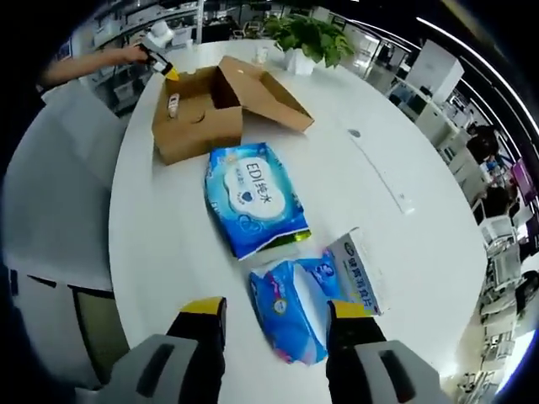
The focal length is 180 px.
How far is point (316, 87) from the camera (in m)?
0.528
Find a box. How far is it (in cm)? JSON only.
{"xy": [362, 282], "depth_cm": 19.3}
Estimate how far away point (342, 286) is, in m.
0.235
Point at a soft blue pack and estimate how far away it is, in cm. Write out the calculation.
Location: (255, 204)
Opposite edges: (215, 213), (289, 179)
Span in the image = √((289 - 215)² + (213 - 179)²) = 81 px
Actual span ≈ 11.4 cm
Depth = focal length · actual span / span in the image = 180 · 11.4 / 81 = 25.3 cm
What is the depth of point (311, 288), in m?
0.171
